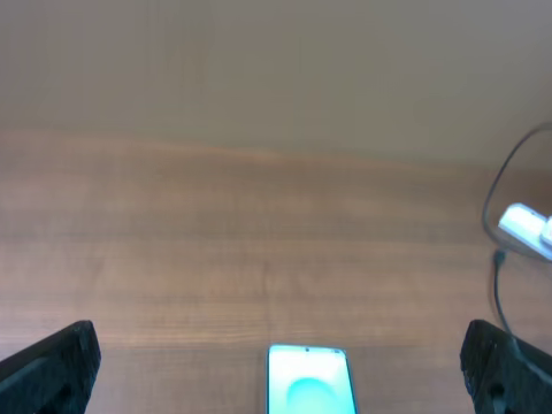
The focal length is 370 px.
Query: Find the depth of the surface at (217, 155). Measure in centimeters.
Result: 59.5 centimeters
Query: If you measured from the camera, would the surface at (171, 70) or the surface at (37, 305) be closer?
Result: the surface at (37, 305)
Query: Which has more distance from the camera: the surface at (106, 330) or the surface at (544, 305)?
Result: the surface at (544, 305)
Query: Depth to the surface at (129, 342), please. Measure in centimeters.
Result: 30.7 centimeters
Query: Range to the surface at (204, 313) (centimeters)?
Result: 34.2 centimeters
